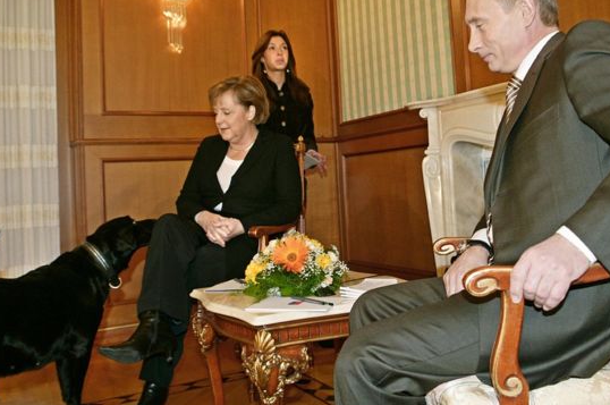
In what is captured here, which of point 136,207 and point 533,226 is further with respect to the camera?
point 136,207

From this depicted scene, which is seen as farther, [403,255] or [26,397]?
[403,255]

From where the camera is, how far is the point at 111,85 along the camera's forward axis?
4010 millimetres

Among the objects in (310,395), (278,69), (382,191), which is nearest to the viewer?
(310,395)

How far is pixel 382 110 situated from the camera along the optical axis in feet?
14.1

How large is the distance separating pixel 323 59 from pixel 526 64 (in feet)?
11.3

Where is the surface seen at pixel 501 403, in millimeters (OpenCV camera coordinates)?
(371, 379, 1098)

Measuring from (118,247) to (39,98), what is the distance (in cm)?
209

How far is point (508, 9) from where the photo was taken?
1.41 metres

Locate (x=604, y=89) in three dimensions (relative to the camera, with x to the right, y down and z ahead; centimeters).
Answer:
(57, -21, 109)

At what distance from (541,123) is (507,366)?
0.51m

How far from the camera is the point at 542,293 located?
3.44ft

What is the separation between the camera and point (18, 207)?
12.8ft

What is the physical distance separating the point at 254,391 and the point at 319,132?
2.60 meters

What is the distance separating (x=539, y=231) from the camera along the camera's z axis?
1.18m

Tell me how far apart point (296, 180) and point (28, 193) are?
2139mm

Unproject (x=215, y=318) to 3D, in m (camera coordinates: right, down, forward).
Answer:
(-0.33, 0.42, 2.08)

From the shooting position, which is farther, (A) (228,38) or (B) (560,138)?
(A) (228,38)

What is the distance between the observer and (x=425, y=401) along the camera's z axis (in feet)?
4.05

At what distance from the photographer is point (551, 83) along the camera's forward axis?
4.03ft

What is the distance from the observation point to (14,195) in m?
3.88

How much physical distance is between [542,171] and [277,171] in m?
1.77

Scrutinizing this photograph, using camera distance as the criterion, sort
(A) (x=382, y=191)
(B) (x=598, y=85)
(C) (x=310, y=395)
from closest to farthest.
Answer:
(B) (x=598, y=85) → (C) (x=310, y=395) → (A) (x=382, y=191)
